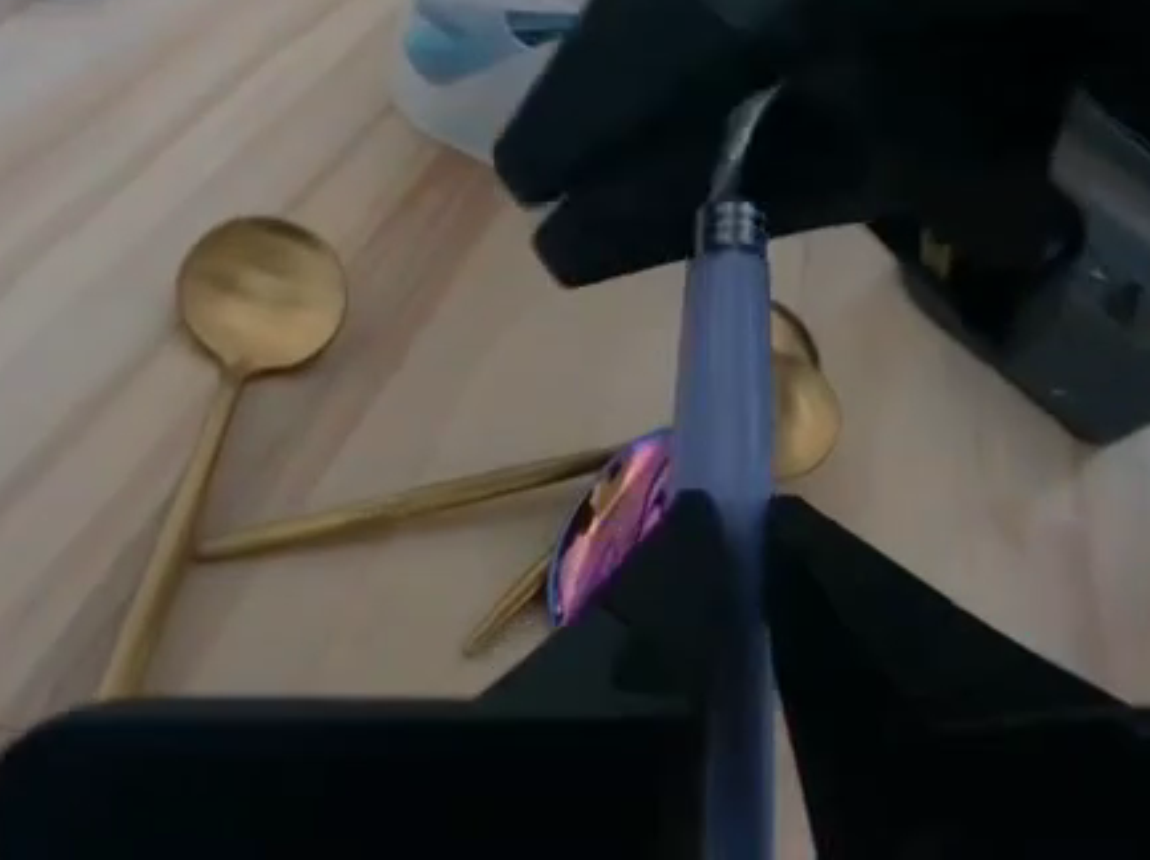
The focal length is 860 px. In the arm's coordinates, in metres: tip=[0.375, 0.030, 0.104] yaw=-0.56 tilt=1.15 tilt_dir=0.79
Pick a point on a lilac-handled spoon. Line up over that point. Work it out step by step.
Lilac-handled spoon: pixel (723, 407)
Where the gripper would land: (493, 800)
Offset right in the image: about -0.006 m (as if seen from straight overhead; perspective puts the point's pixel right of the landing spot)
Offset up in the image: about 0.017 m
Image right, in the arm's axes = (cos(yaw), sin(yaw)) = (cos(-0.56), sin(-0.56)) = (0.847, -0.531)
Image up, in the arm's axes = (-sin(yaw), cos(yaw)) = (0.531, 0.847)
Move = offset right * image right + offset up * image up = -0.006 * (0.847, -0.531) + 0.017 * (0.531, 0.847) = (0.004, 0.018) m
Target = tip + move = (0.375, 0.030) + (0.004, 0.018) = (0.379, 0.048) m
Length of the move = sqrt(0.004^2 + 0.018^2) = 0.018 m
Already lined up (within 0.02 m)? 0.018 < 0.02, so yes
